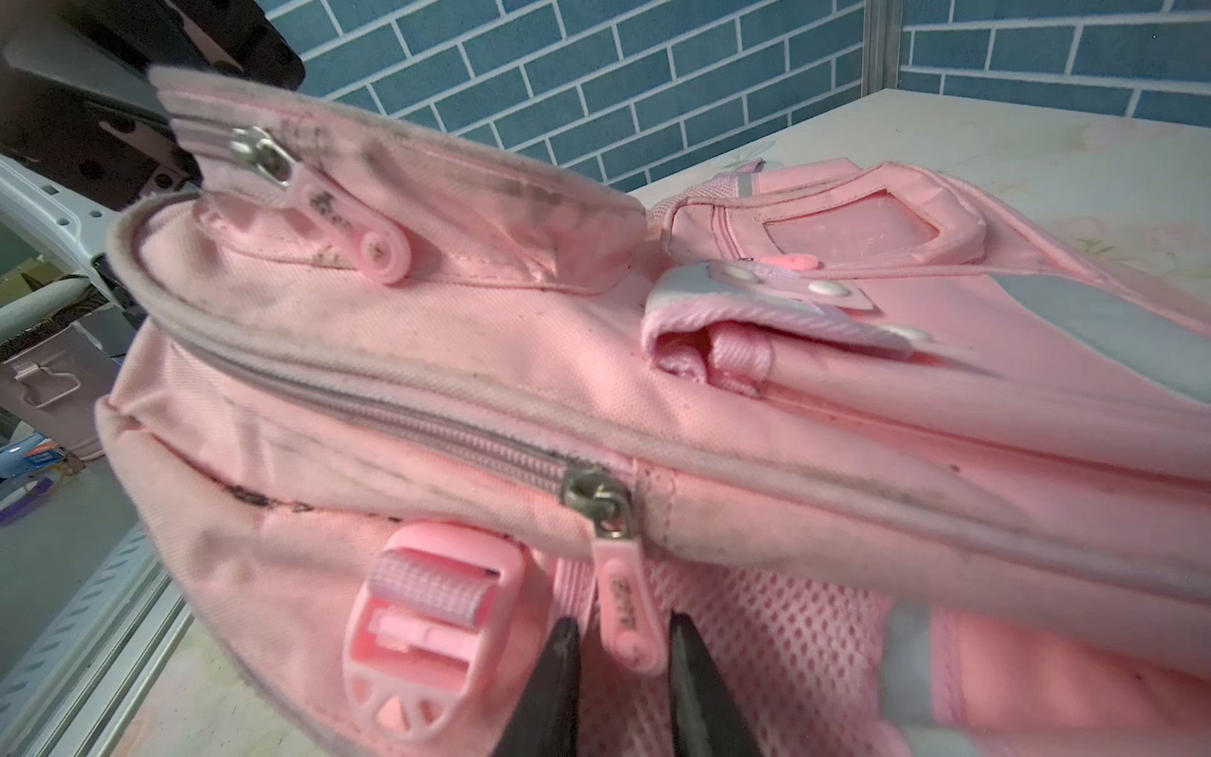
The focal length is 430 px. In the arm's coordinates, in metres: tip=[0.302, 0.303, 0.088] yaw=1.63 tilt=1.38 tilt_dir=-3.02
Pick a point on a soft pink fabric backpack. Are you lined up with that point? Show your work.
Soft pink fabric backpack: pixel (481, 403)
Where the gripper would land if lowered straight down: (611, 640)
Error right in the image ≈ -0.016 m
Error up in the image ≈ 0.029 m
Image right, in the arm's axes = (cos(yaw), sin(yaw)) = (cos(1.63), sin(1.63)) = (-0.059, 0.998)
Image up, in the arm's axes = (-sin(yaw), cos(yaw)) = (-0.998, -0.059)
Move = error right × image right + error up × image up = -0.016 × (-0.059, 0.998) + 0.029 × (-0.998, -0.059) = (-0.028, -0.018) m
Target = tip + move = (0.302, 0.303) + (-0.028, -0.018) = (0.274, 0.285) m
Length of the move = √((-0.028)² + (-0.018)²) = 0.033 m
Lined up (within 0.02 m)? 0.033 ≥ 0.02, so no
